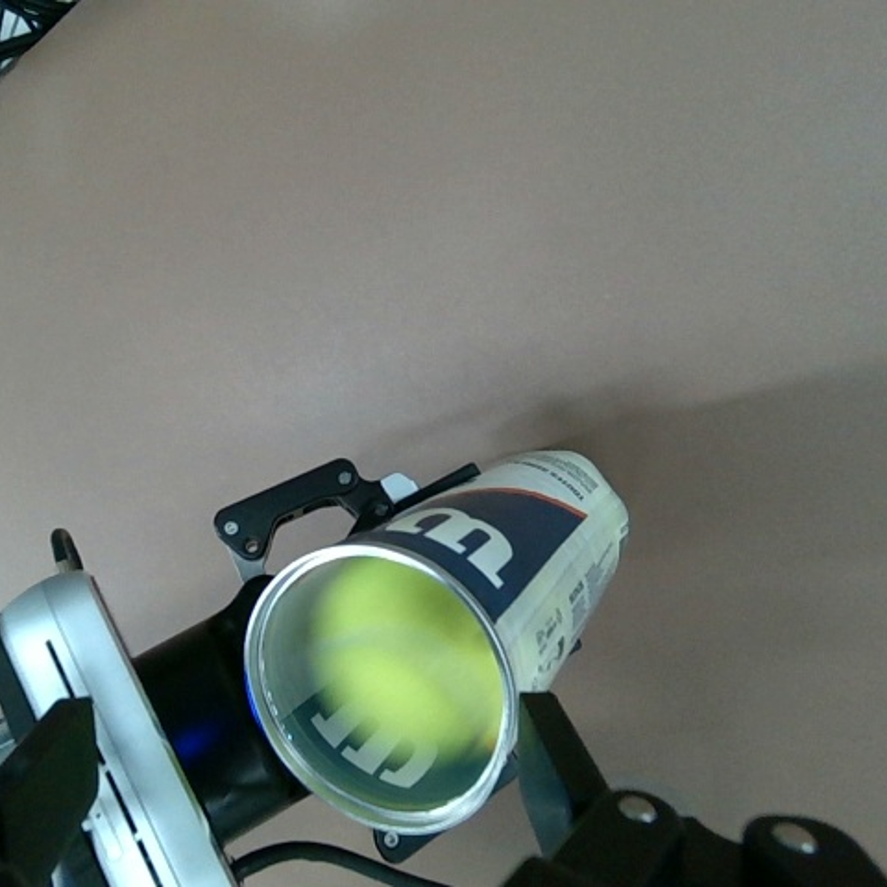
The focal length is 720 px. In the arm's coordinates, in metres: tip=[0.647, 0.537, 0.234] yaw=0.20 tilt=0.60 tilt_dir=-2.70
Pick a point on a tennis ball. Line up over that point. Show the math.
Tennis ball: at (401, 651)
Where the gripper would land: (376, 649)
Offset right in the picture ≈ 0.006 m
Offset up in the picture ≈ 0.001 m
Picture right, in the arm's axes = (cos(yaw), sin(yaw)) = (cos(0.20), sin(0.20)) = (0.980, 0.199)
Picture up, in the arm's axes = (-sin(yaw), cos(yaw)) = (-0.199, 0.980)
Move = offset right × picture right + offset up × picture up = 0.006 × (0.980, 0.199) + 0.001 × (-0.199, 0.980) = (0.006, 0.002) m
Goal = tip + move = (0.647, 0.537) + (0.006, 0.002) = (0.653, 0.539) m
Distance to move = √(0.006² + 0.002²) = 0.006 m
Lined up before moving (within 0.02 m)? 0.006 < 0.02, so yes
